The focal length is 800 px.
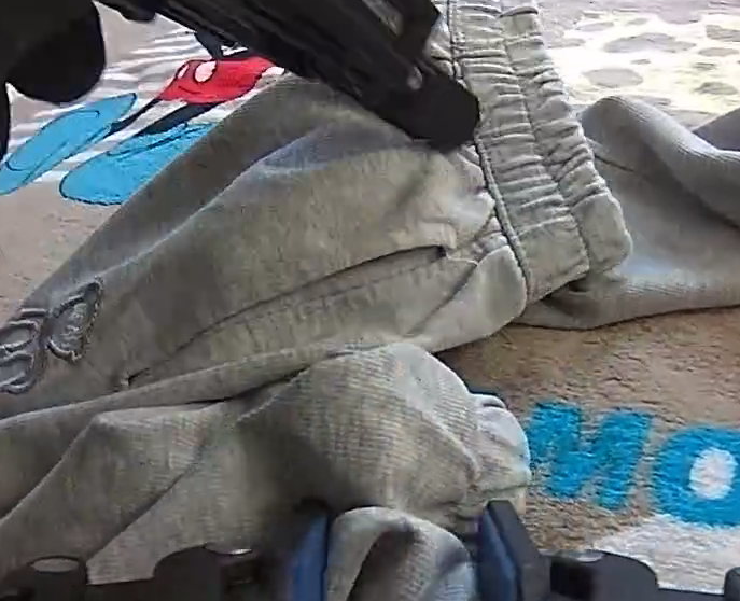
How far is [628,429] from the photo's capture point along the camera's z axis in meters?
0.194

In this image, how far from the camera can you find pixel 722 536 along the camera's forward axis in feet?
0.528

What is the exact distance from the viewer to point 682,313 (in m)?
0.222

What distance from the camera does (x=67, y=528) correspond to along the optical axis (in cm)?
14.4

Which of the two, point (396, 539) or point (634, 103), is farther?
point (634, 103)

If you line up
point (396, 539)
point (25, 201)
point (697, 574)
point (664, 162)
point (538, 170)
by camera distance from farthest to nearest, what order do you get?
point (25, 201), point (664, 162), point (538, 170), point (697, 574), point (396, 539)

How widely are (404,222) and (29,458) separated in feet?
0.317

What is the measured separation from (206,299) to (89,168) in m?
0.302

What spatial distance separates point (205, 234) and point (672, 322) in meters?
0.133

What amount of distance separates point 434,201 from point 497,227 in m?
0.033

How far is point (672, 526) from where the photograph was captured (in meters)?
0.168

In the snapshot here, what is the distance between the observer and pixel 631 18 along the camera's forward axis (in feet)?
1.431

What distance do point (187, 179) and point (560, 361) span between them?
0.379ft

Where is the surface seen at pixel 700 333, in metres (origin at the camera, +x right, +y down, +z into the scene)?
(0.093, 0.009, 0.214)

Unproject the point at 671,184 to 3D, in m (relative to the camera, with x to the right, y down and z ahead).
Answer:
(0.099, -0.039, 0.251)

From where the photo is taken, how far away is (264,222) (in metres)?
0.172

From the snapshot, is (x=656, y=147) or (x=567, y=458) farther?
(x=656, y=147)

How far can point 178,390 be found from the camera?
159 millimetres

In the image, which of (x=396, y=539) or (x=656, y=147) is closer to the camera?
(x=396, y=539)

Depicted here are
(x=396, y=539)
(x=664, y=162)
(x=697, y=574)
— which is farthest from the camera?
(x=664, y=162)

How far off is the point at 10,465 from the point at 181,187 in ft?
0.302

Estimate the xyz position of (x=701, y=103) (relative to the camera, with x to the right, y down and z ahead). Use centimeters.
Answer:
(14.9, -9.0, 33.3)

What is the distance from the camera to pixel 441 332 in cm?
17.7
